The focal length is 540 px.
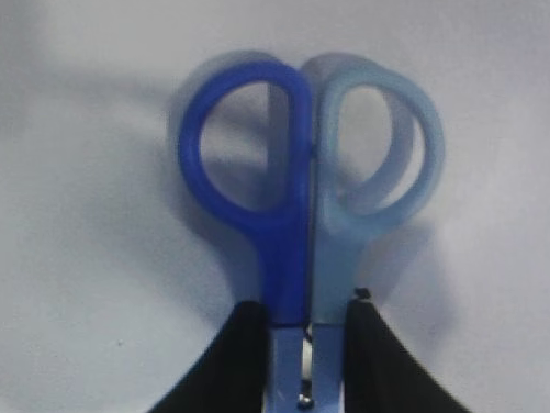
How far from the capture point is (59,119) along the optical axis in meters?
0.11

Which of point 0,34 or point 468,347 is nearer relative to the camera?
point 0,34

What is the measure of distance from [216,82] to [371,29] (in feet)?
0.11

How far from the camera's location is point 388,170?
0.11m

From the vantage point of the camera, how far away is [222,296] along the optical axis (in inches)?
4.78

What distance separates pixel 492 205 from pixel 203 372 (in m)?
0.07

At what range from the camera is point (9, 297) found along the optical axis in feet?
0.39

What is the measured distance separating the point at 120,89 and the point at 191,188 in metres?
0.02

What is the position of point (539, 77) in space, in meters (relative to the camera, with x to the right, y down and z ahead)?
(0.056, -0.027, 0.113)

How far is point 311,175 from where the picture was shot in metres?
0.11

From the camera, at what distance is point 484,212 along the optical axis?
0.395 ft

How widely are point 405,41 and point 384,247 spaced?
1.76 inches

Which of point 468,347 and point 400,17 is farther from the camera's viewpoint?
point 468,347

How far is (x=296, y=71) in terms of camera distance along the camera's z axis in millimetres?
104

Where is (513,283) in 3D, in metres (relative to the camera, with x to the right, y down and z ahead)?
(0.056, 0.018, 0.126)

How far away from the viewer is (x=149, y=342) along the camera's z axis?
0.404 feet

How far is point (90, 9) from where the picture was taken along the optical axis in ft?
0.34

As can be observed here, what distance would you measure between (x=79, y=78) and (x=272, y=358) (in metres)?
0.07

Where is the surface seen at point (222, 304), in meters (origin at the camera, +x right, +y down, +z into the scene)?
(-0.012, 0.022, 0.122)

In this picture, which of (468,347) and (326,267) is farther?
(468,347)

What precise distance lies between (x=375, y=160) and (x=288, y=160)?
1.9cm
